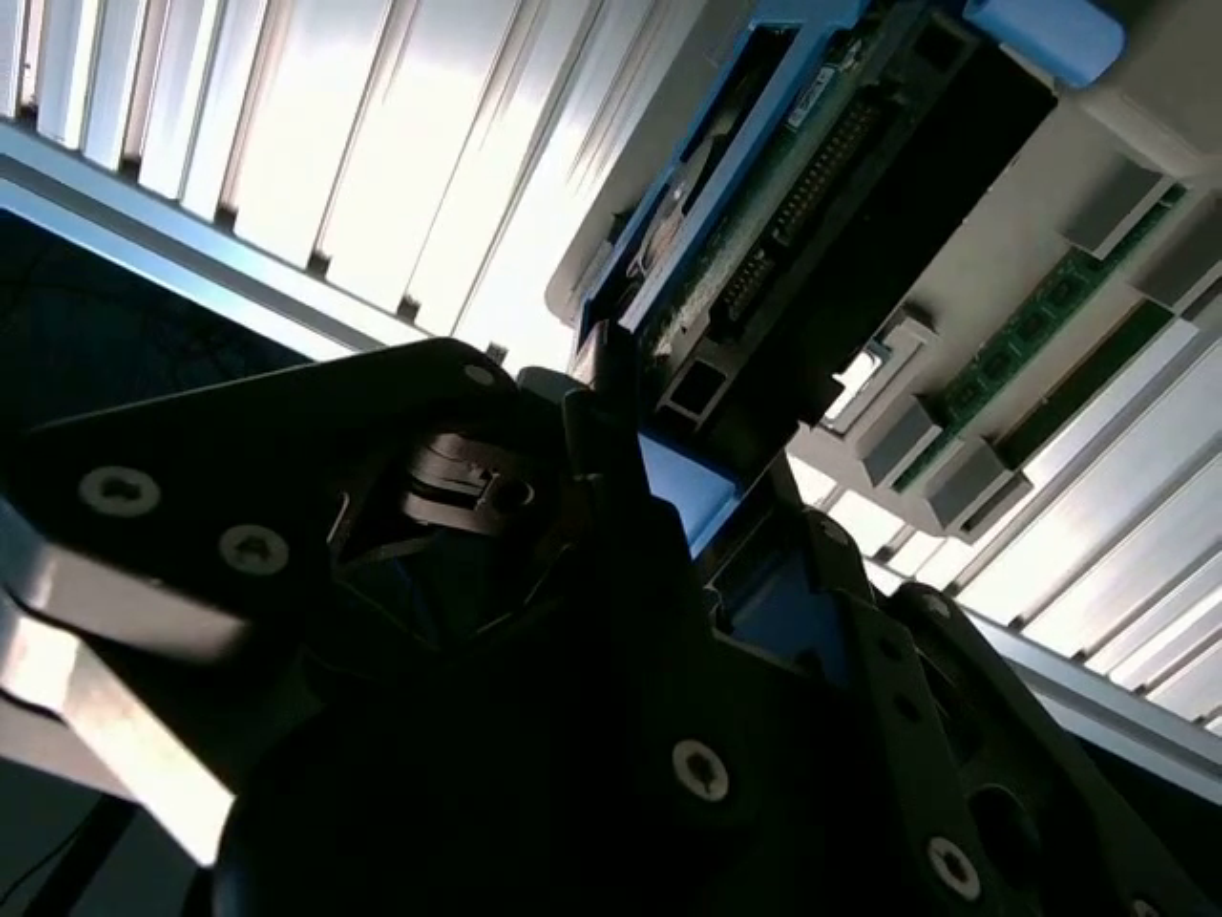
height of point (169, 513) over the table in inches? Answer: 9 inches.
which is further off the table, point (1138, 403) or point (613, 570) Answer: Point (613, 570).
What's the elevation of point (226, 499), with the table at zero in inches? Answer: 9 inches.
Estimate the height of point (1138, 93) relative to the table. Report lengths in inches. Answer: 6 inches.
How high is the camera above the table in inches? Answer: 12 inches.
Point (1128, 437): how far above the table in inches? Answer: 0 inches.
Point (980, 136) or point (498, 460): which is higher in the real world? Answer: Point (498, 460).
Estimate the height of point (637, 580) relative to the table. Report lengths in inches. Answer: 9 inches.
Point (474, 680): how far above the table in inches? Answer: 10 inches.
